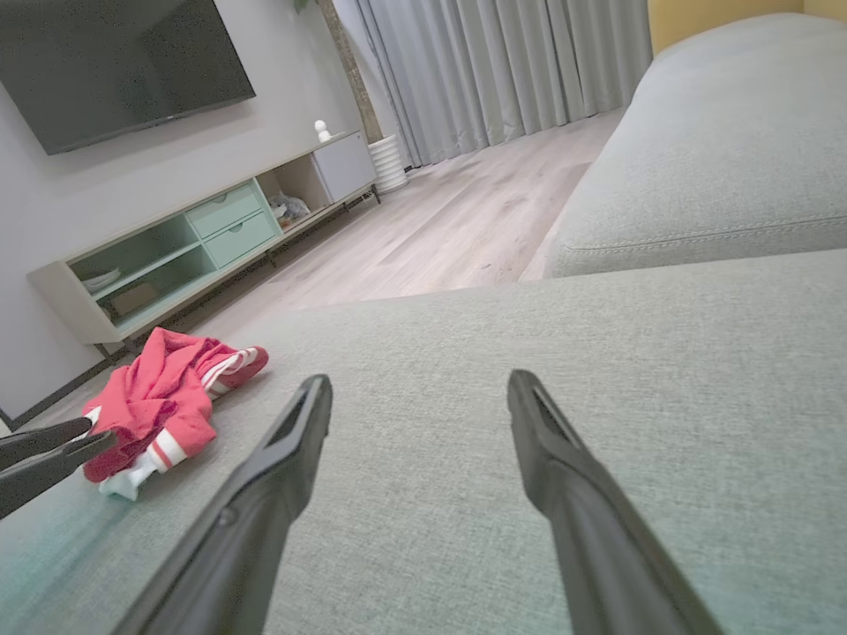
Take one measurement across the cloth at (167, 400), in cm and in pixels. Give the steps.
Real span ≈ 15.3 cm
Edge pixels: (100, 481), (218, 340)
Span in pixels = √((218 − 100)² + (481 − 340)²) = 184 px
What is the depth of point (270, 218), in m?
2.296
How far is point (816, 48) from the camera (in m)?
0.819
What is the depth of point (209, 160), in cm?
239.6
